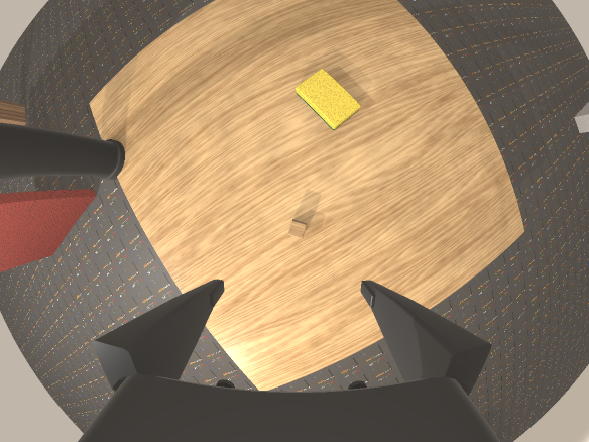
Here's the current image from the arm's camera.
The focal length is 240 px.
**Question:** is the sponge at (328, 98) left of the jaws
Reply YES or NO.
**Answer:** NO

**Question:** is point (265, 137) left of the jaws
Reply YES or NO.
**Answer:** YES

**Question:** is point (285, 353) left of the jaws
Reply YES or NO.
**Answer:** YES

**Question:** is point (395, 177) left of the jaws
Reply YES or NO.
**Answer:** NO

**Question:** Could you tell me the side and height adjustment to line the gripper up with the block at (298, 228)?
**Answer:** 0.9 cm right, 0.1 cm up

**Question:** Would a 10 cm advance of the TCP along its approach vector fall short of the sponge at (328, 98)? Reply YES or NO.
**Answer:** YES

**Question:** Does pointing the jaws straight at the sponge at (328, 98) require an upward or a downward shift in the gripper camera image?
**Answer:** up

